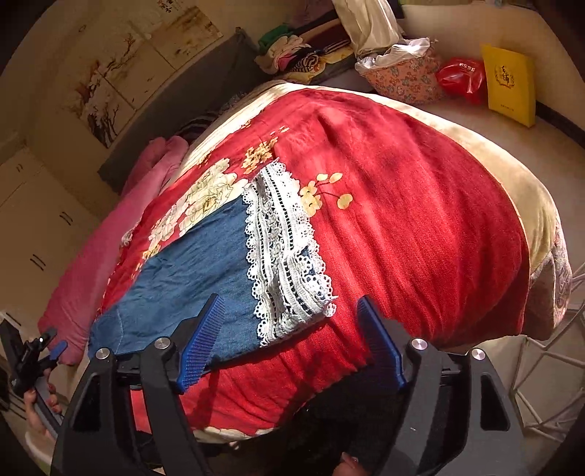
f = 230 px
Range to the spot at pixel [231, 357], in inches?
6.8 inches
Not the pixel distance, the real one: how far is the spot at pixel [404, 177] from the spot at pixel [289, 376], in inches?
7.8 inches
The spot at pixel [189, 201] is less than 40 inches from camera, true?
Yes
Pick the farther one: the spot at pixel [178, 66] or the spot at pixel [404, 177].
The spot at pixel [178, 66]
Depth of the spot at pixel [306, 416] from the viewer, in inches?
6.1 inches
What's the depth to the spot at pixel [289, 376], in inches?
6.4 inches
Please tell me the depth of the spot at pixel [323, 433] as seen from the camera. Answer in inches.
5.2 inches
